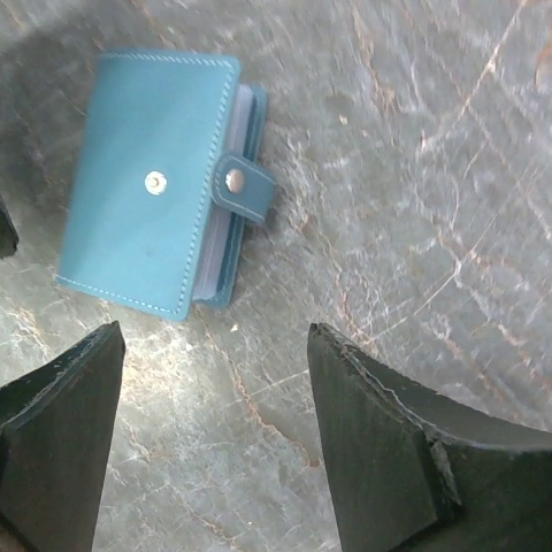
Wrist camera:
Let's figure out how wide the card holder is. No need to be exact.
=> 84 mm
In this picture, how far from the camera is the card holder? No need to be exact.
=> 199 mm
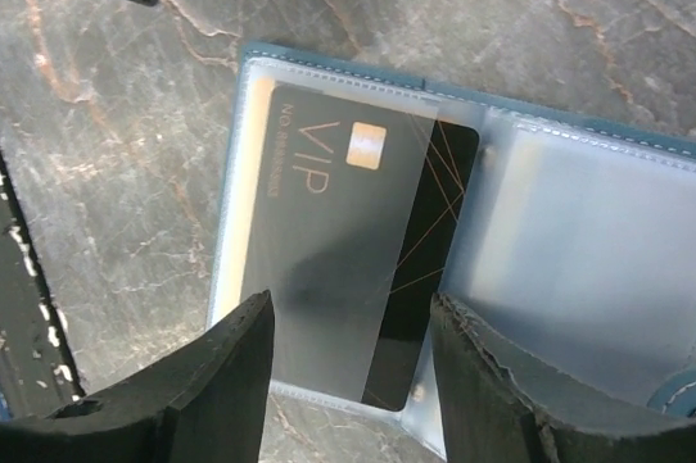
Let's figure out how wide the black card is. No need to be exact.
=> 55 mm
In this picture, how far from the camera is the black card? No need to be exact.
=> 147 mm
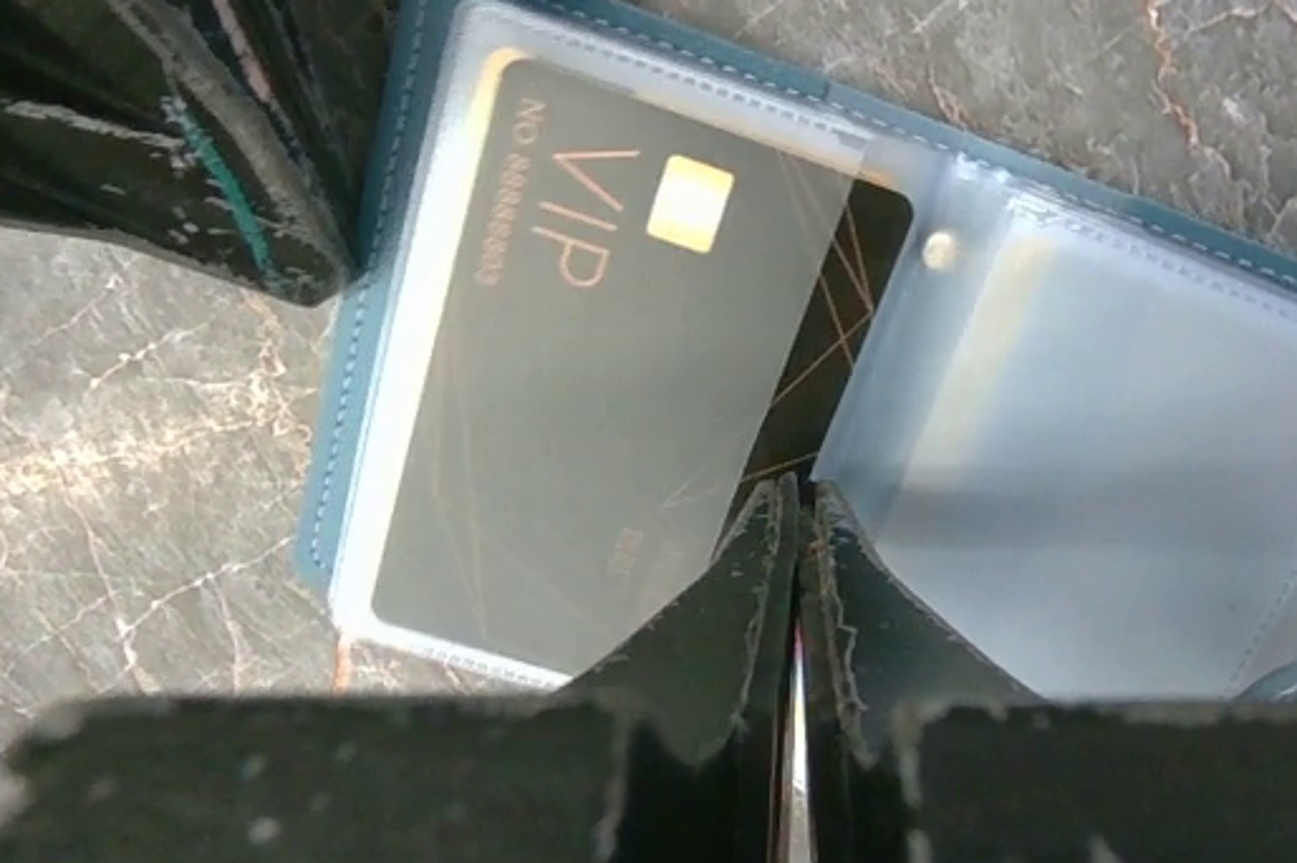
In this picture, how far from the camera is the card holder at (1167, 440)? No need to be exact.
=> 144 mm
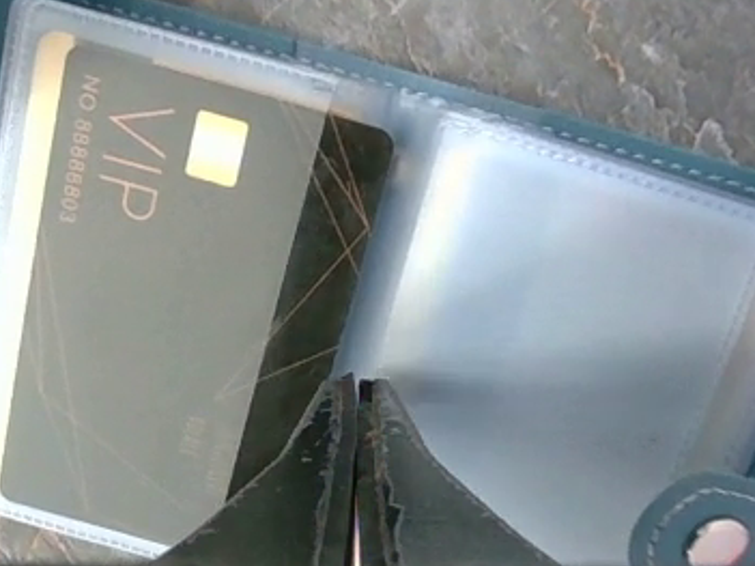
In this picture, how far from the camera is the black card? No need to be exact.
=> 148 mm
